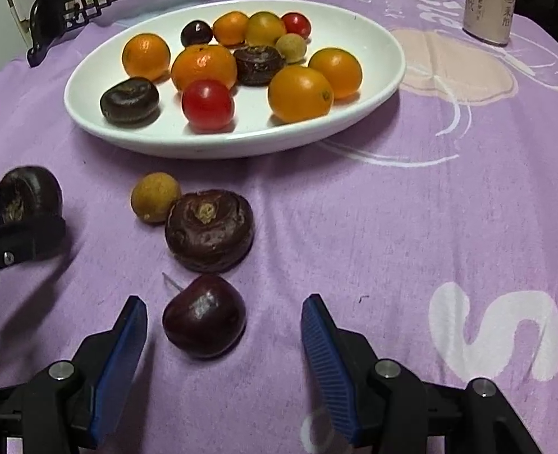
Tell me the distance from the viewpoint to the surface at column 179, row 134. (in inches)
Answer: 7.9 inches.
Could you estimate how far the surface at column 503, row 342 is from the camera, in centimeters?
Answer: 11.8 centimeters.
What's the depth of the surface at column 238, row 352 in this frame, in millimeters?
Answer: 125 millimeters.
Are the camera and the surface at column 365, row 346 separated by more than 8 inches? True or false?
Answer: False.
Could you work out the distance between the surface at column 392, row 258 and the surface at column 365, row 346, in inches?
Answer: 2.6 inches.
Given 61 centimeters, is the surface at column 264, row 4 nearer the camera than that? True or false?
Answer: True.
